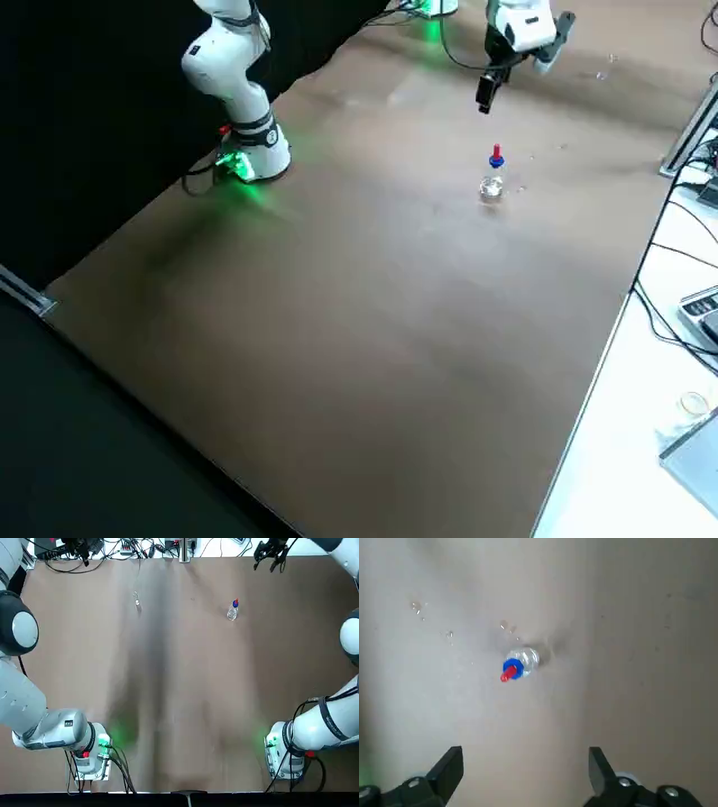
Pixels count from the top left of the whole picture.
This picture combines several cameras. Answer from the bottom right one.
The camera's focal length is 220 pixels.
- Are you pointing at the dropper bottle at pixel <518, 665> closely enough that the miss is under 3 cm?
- nope
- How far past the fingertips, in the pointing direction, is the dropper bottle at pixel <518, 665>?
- approximately 21.2 cm
